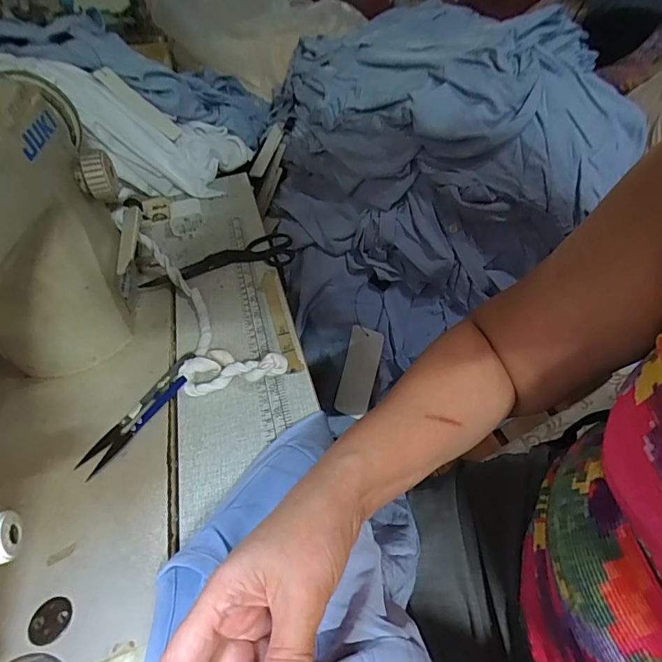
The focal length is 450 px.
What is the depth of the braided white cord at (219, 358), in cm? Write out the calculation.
Opposite edges: (138, 236), (287, 369)
Real size parallel to the image plane ≈ 19.0 cm
Size in the image = √((287 - 138)² + (369 - 236)²) = 200 px
Depth = focal length × real size / size in the image = 450 × 19.0 / 200 = 42.8 cm
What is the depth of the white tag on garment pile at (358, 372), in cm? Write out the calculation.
Opposite edges: (370, 329), (348, 415)
Real size parallel to the image plane ≈ 11.6 cm
Size in the image = √((370 - 348)² + (415 - 329)²) = 89 px
Depth = focal length × real size / size in the image = 450 × 11.6 / 89 = 58.7 cm
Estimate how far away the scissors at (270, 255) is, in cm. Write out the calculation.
Opposite edges: (139, 284), (293, 259)
Real size parallel to the image plane ≈ 18.0 cm
Size in the image = √((293 - 139)² + (284 - 259)²) = 156 px
Depth = focal length × real size / size in the image = 450 × 18.0 / 156 = 51.9 cm
